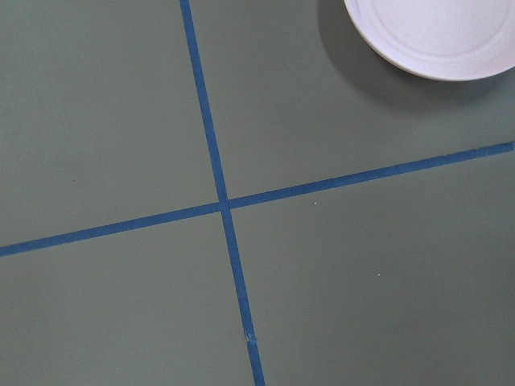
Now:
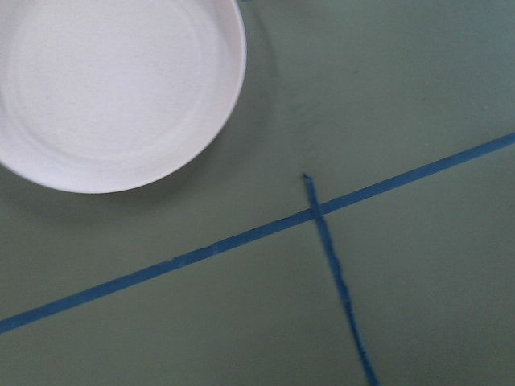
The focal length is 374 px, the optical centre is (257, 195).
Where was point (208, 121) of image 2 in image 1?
out of view
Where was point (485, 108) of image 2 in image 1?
out of view
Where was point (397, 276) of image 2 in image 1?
out of view
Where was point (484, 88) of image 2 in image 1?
out of view
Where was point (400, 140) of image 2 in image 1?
out of view
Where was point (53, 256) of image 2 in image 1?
[369, 135]
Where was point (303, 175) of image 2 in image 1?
out of view
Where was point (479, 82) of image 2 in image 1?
out of view
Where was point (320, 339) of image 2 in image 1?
out of view
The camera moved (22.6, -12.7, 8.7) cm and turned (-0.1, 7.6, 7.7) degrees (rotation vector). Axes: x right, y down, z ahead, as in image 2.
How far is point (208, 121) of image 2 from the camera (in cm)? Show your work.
In image 1: out of view, so can't triangulate
Depth: about 32.5 cm
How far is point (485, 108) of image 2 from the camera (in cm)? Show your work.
In image 1: out of view, so can't triangulate
Depth: about 36.4 cm
